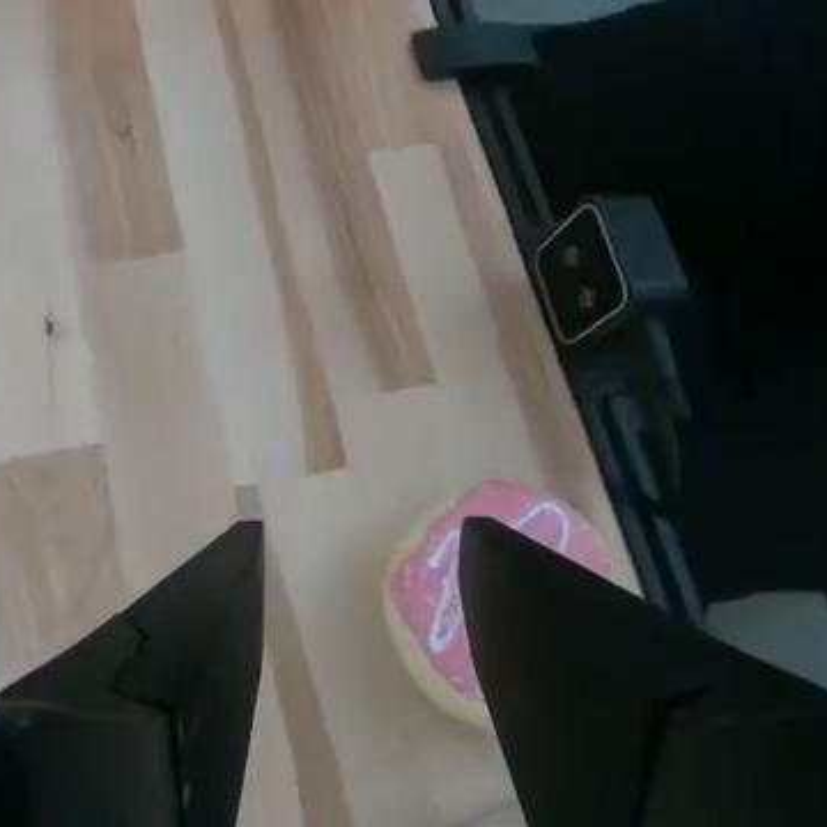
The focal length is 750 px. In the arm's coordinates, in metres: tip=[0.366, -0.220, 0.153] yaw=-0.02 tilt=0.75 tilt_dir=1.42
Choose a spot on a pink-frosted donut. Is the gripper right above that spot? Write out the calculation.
Pink-frosted donut: pixel (423, 596)
Going straight down, the gripper lands at: (279, 651)
Offset right in the image ~ 0.045 m
Offset up in the image ~ 0.015 m
Image right, in the arm's axes = (cos(yaw), sin(yaw)) = (cos(-0.02), sin(-0.02)) = (1.000, -0.020)
Image up, in the arm's axes = (-sin(yaw), cos(yaw)) = (0.020, 1.000)
Move = offset right * image right + offset up * image up = 0.045 * (1.000, -0.020) + 0.015 * (0.020, 1.000) = (0.045, 0.014) m
Target = tip + move = (0.366, -0.220) + (0.045, 0.014) = (0.411, -0.206) m
Distance to move = sqrt(0.045**2 + 0.014**2) = 0.047 m
Lined up (within 0.02 m)? 0.047 >= 0.02, so no
